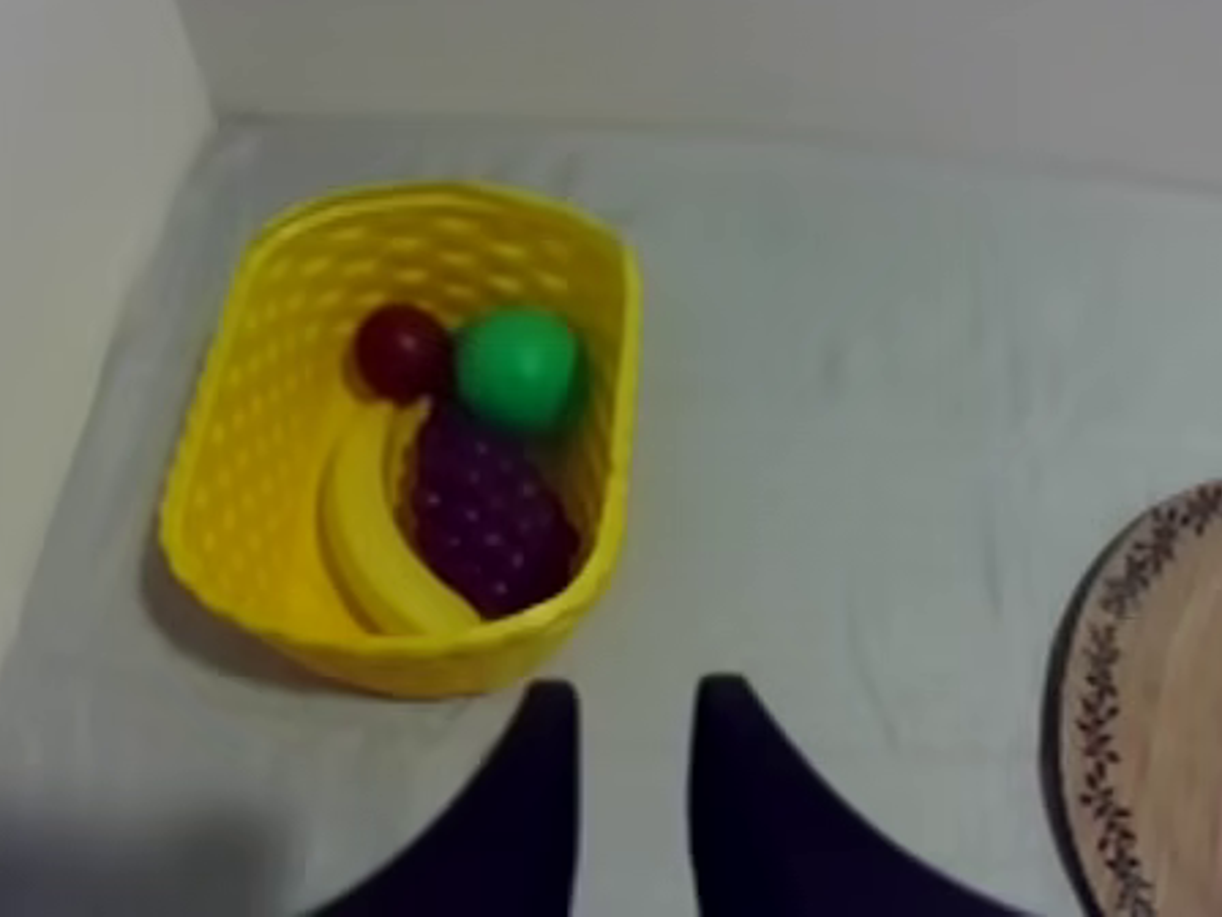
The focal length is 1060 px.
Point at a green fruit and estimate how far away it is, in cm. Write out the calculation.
Position in the image: (519, 345)
Edge pixels: (456, 372), (582, 372)
Size in the image = 582 - 456 = 126 px
Real size ≈ 6.0 cm
Depth = focal length * real size / size in the image = 1060 * 6.0 / 126 = 50.5 cm
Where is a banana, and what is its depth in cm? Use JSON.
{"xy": [396, 590], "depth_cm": 46.4}
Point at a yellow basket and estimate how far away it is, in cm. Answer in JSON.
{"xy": [462, 249], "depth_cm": 51.4}
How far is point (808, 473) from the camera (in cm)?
53.9
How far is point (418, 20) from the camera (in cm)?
61.8
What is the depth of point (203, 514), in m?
0.43
